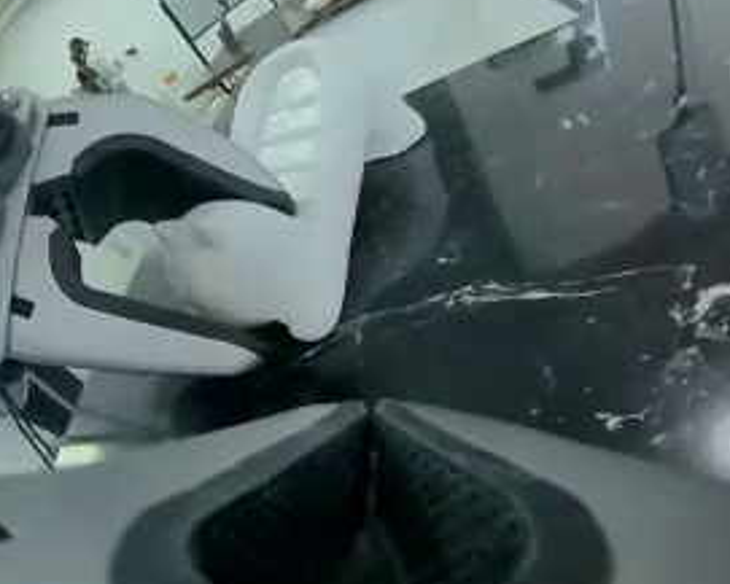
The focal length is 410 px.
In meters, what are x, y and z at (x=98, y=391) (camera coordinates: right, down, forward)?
(-0.180, 0.075, 0.254)

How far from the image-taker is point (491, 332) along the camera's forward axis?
144 mm

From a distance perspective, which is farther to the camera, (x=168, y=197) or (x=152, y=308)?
(x=168, y=197)

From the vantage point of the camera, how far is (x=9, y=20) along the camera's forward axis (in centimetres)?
318.2

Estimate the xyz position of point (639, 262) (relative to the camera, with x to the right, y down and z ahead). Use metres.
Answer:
(0.095, -0.007, 0.126)

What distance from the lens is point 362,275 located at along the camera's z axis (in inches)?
7.49

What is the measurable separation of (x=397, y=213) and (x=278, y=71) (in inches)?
4.23

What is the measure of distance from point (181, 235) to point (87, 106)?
6.9 centimetres

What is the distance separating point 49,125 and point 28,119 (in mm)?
13

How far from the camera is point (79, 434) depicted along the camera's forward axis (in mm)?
235

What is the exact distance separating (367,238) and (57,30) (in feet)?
18.03

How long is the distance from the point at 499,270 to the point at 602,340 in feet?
0.16

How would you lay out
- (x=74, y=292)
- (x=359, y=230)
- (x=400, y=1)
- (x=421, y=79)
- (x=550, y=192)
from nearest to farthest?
(x=74, y=292)
(x=550, y=192)
(x=359, y=230)
(x=421, y=79)
(x=400, y=1)

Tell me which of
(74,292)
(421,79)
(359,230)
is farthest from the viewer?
(421,79)

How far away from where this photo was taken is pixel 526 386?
5.00 inches

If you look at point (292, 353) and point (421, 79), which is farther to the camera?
point (421, 79)

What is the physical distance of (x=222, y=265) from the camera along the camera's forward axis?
0.544 feet

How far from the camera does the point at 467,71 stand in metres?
0.25

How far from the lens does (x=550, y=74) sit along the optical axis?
0.20m

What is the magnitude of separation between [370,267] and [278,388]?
0.07 meters

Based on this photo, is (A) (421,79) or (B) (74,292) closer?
(B) (74,292)

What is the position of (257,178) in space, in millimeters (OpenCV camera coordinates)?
(-48, -49, 172)

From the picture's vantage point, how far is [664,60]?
163mm
